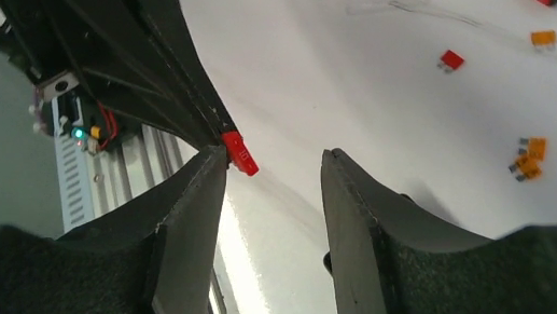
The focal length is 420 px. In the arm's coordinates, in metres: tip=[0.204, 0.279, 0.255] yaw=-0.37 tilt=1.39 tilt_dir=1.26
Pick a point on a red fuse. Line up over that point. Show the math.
Red fuse: pixel (451, 60)
Going straight down, the gripper lands at: (368, 259)
Offset right in the picture ≈ 0.096 m
Offset up in the picture ≈ 0.171 m
Picture right, in the arm's axes = (cos(yaw), sin(yaw)) = (cos(-0.37), sin(-0.37)) = (0.932, -0.362)
Picture up, in the arm's axes = (-sin(yaw), cos(yaw)) = (0.362, 0.932)
Move = offset right × picture right + offset up × picture up = 0.096 × (0.932, -0.362) + 0.171 × (0.362, 0.932) = (0.151, 0.125) m
New position = tip + move = (0.204, 0.279) + (0.151, 0.125) = (0.355, 0.404) m
Length of the move = √(0.151² + 0.125²) = 0.196 m
Lined up already (within 0.02 m)? 0.196 ≥ 0.02, so no
